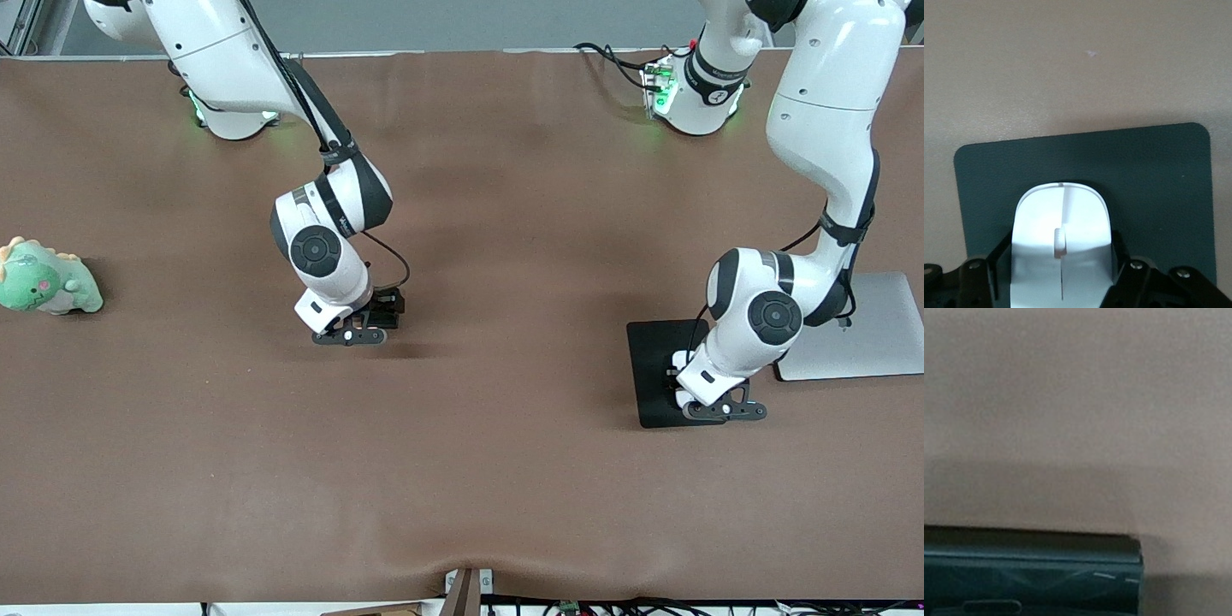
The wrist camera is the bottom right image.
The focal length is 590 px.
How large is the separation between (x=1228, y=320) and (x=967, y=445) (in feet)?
0.25

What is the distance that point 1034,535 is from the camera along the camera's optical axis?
0.513 feet

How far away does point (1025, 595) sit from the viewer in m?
0.14

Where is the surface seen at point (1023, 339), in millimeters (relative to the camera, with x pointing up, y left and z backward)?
(32, 14, -151)

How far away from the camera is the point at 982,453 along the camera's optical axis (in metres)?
0.16

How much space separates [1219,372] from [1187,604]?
0.216 ft

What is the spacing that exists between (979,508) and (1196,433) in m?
0.06

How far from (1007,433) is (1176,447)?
0.148 ft

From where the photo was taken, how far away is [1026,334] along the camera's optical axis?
0.15m

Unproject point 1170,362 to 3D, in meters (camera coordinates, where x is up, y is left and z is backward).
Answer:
(0.026, -0.024, -0.150)

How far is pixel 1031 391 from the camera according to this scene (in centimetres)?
15.5

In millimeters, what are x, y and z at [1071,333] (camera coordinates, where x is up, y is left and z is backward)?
(33, 2, -150)

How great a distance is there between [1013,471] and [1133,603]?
4.7cm

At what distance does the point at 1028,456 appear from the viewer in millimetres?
160

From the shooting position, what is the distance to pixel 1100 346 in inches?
5.92

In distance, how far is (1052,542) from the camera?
0.499 ft

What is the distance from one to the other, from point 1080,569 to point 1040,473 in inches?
1.20

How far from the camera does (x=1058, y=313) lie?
149 millimetres
